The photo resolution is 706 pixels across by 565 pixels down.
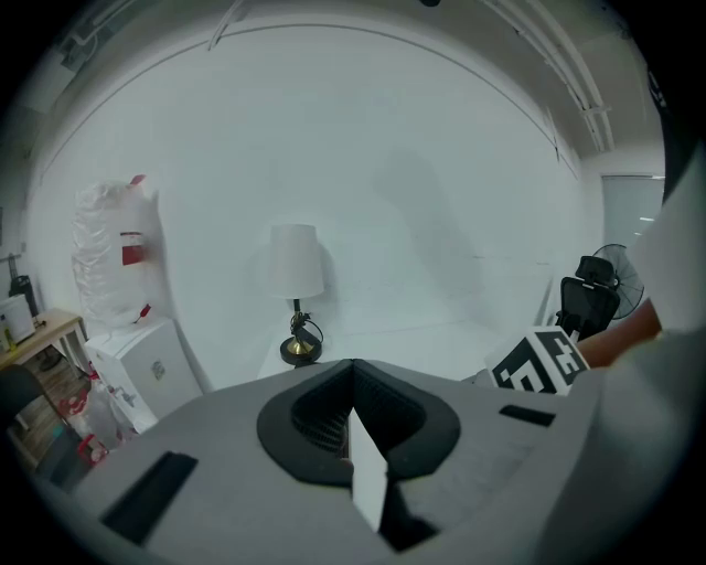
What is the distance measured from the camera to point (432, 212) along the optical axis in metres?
0.561

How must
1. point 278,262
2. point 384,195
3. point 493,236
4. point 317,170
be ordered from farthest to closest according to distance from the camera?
point 493,236
point 384,195
point 317,170
point 278,262

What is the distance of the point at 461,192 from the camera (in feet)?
1.850

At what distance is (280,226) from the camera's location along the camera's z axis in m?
0.369

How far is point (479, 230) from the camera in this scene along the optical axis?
615 millimetres

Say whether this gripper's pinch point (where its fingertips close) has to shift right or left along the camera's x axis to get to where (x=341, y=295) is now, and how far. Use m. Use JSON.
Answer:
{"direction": "left", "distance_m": 0.041}

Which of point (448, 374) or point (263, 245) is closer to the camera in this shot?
point (448, 374)

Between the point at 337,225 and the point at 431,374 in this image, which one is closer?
the point at 431,374

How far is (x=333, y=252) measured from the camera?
0.529 meters

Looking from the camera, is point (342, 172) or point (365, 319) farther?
point (365, 319)

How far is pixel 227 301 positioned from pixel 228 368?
30.1cm

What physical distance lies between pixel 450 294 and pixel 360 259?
1.410 ft

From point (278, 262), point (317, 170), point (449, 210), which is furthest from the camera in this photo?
point (449, 210)

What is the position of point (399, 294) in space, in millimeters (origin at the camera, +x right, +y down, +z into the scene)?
(182, 54, 605)

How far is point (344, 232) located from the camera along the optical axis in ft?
1.709

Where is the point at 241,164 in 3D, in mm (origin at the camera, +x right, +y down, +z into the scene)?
(-350, -365, 410)

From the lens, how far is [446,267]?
0.620m

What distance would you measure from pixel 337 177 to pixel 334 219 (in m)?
0.137

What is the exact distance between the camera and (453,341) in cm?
54.8

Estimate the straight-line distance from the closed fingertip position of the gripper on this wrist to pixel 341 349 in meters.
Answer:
0.454

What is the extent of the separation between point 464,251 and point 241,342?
3.169ft

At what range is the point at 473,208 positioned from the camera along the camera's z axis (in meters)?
0.588

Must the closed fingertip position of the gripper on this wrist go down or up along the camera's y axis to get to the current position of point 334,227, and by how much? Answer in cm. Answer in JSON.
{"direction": "up", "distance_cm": 21.7}

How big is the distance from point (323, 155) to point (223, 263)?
1.568 ft

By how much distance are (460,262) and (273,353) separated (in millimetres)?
790

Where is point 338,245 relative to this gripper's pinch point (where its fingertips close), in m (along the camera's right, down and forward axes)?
(-0.049, -0.163, 0.417)

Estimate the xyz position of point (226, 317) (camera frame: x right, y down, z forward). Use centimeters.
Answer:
(-44.2, 13.5, 50.5)
